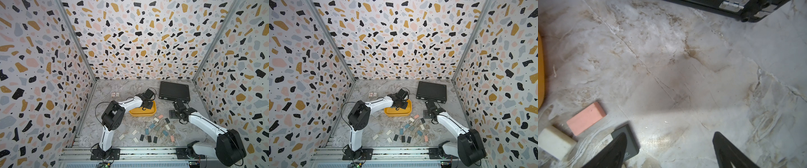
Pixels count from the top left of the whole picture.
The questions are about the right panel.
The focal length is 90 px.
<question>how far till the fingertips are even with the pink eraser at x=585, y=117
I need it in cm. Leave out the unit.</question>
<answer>3.8</answer>
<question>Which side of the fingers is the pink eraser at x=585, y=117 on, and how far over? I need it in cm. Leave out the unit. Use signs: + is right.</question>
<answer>-12.4</answer>
